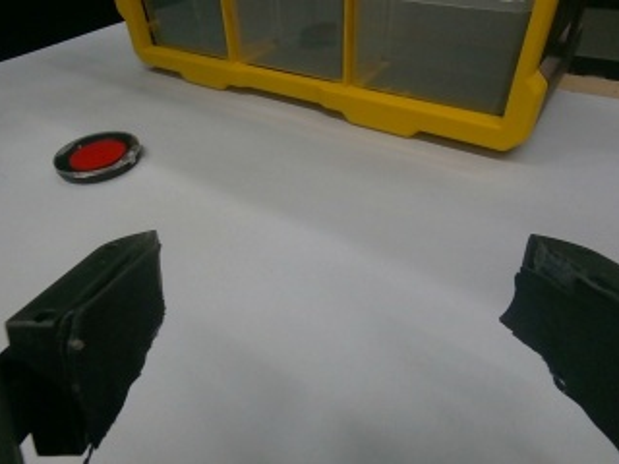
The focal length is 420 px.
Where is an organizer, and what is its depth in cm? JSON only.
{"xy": [442, 68], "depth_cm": 28.1}
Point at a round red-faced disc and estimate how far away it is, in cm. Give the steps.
Position in the image: (101, 155)
Edge pixels: (58, 170), (139, 143)
Size in the image = √((139 − 58)² + (170 − 143)²) = 85 px
Physical size ≈ 5.8 cm
Depth = focal length × physical size ÷ size in the image = 420 × 5.8 ÷ 85 = 28.7 cm
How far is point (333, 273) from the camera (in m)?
0.214
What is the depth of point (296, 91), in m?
0.352
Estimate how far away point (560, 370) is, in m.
0.080
